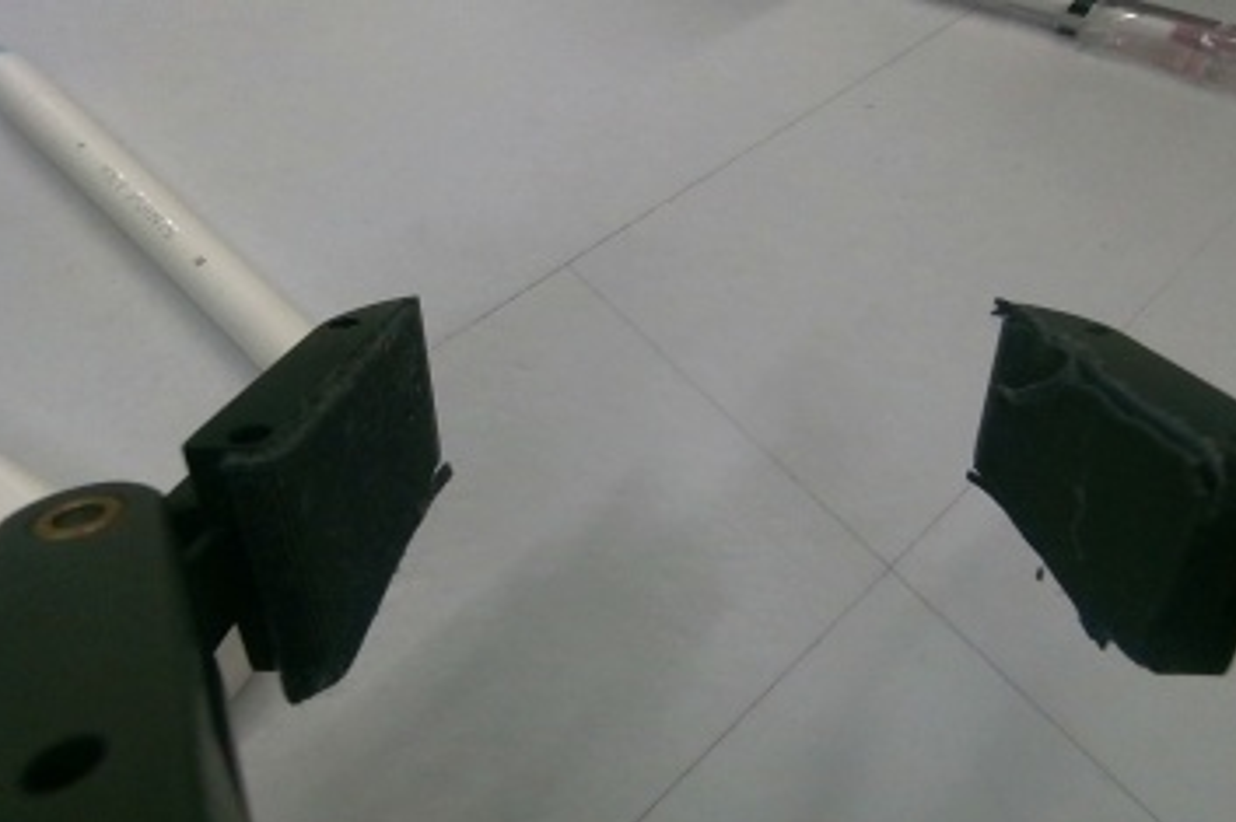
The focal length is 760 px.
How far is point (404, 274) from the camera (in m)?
0.165
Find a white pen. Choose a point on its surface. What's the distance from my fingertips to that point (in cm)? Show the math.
Where the fingertips would meet: pixel (692, 387), depth ≈ 10.8 cm
White pen: pixel (145, 194), depth ≈ 15.9 cm
Forward = object depth - fingertip depth = 15.9 - 10.8 = 5.1 cm
Right of the fingertips ≈ -11.3 cm
Down from the fingertips ≈ -4.3 cm
Straight-line distance = sqrt(forward^2 + right^2 + down^2) = sqrt(5.1^2 + (-11.3)^2 + (-4.3)^2) = 13.1 cm
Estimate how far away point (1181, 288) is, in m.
0.172
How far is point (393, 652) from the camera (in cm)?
12.6
